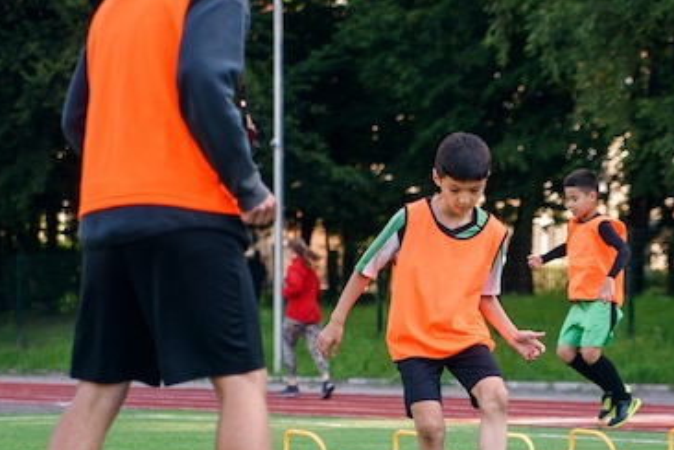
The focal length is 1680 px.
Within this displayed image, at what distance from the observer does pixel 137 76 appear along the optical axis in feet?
16.6

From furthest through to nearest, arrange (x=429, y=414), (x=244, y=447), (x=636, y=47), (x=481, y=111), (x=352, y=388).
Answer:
(x=481, y=111)
(x=636, y=47)
(x=352, y=388)
(x=429, y=414)
(x=244, y=447)

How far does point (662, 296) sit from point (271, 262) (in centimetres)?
1183

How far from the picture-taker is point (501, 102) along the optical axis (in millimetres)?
44323

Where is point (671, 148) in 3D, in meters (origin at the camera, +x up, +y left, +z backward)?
(1.54, -6.70, -33.57)

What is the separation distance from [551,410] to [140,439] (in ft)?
25.0

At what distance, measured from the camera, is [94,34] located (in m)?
5.24

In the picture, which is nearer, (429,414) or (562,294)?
(429,414)

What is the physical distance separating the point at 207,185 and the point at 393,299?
97.3 inches

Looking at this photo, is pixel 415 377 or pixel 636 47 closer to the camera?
pixel 415 377

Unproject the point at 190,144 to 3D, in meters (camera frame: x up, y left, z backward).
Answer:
(0.24, 0.43, -4.99)

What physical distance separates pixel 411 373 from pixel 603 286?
696cm

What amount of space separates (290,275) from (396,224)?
1512cm

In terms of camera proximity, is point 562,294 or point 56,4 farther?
point 56,4

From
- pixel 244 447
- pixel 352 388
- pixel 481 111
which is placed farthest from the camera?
pixel 481 111

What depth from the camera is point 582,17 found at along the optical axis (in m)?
34.6

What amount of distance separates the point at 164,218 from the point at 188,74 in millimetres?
421

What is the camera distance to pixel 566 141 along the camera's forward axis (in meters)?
41.5

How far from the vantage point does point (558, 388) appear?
85.2 feet

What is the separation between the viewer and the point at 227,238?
4987 millimetres

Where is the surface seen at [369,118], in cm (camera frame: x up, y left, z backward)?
(289, -88, -4607)

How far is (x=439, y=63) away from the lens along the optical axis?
43.6 m

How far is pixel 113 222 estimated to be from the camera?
16.4 ft
